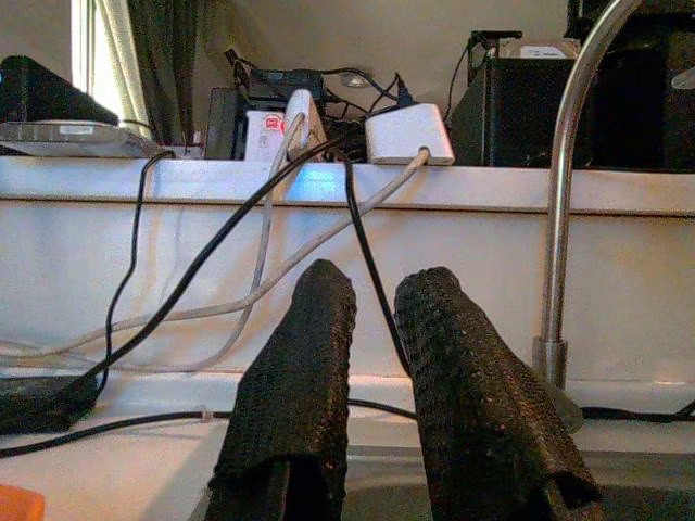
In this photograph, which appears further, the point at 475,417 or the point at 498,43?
the point at 498,43

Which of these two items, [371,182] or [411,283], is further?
[371,182]

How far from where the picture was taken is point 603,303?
0.41m

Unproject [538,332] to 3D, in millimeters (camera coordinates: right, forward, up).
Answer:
(183, 410, -75)

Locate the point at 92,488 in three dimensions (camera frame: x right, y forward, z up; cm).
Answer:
(-16.9, 28.8, -15.7)

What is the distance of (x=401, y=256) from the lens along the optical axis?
40.7 cm

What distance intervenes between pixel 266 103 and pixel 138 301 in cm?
23.7

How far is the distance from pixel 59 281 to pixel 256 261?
20.3 cm

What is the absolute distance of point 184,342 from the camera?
0.41 m

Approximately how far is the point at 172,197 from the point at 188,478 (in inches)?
9.24

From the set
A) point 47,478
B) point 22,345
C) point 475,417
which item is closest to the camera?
point 475,417

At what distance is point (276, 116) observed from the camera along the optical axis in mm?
450

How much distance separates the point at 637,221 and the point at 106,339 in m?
0.50

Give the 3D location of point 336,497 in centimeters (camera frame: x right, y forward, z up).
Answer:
(-0.1, 6.4, -3.6)

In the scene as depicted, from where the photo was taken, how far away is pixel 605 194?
1.269 ft

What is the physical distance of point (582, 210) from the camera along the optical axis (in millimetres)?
392

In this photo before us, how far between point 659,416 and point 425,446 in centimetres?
43.8

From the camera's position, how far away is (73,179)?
0.40 metres

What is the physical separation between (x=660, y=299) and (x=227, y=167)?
1.405ft

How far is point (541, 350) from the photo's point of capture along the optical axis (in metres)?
0.36

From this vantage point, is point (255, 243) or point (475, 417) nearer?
point (475, 417)

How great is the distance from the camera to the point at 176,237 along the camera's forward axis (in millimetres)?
406

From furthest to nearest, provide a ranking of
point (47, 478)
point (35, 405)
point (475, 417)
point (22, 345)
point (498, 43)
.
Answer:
point (498, 43) → point (22, 345) → point (35, 405) → point (47, 478) → point (475, 417)
